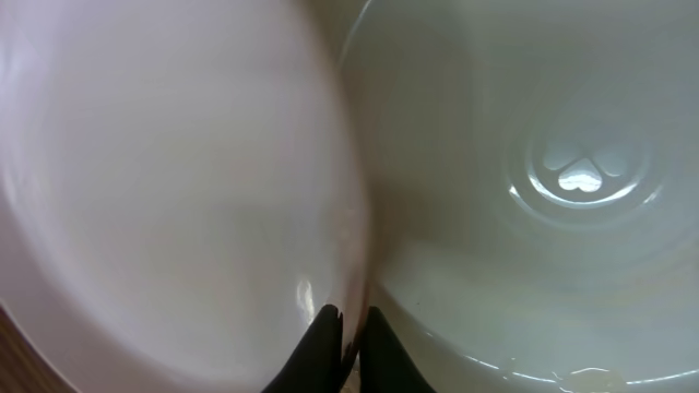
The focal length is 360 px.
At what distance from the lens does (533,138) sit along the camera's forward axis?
112mm

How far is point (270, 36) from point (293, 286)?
90 mm

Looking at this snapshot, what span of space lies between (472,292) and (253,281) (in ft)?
0.271

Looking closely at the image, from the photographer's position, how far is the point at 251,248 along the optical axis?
0.138 m

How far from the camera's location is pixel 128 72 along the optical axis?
134mm

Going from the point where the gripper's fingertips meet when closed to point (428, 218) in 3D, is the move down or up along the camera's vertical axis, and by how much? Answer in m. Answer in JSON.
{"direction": "up", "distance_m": 0.026}

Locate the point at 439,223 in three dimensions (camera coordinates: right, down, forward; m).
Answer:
(0.031, 0.009, 0.123)

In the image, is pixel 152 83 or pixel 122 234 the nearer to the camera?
pixel 152 83

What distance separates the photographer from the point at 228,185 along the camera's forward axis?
0.134 metres

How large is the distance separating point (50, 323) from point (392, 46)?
0.625 feet

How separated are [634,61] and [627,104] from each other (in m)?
0.012

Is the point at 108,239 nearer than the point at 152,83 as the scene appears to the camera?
No

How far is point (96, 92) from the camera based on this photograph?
140mm

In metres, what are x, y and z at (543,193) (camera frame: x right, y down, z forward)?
(0.062, -0.001, 0.114)

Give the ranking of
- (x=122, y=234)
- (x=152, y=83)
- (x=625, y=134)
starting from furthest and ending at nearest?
(x=122, y=234) > (x=152, y=83) > (x=625, y=134)

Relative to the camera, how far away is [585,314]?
11.8cm

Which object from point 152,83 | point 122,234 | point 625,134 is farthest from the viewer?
point 122,234

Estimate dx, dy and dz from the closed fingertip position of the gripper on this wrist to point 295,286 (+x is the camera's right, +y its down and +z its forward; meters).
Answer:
(-0.020, 0.001, 0.042)

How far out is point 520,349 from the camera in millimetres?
124

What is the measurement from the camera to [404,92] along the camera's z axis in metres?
0.118

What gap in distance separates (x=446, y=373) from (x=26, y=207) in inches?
7.58

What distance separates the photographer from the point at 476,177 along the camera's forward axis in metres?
0.118

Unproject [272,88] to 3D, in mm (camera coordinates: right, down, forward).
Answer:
(-27, -38, 122)

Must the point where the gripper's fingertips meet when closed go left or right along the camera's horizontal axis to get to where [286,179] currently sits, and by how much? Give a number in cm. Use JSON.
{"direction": "left", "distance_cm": 2.2}

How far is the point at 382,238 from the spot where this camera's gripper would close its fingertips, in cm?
4.0

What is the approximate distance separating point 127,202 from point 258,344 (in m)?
0.081
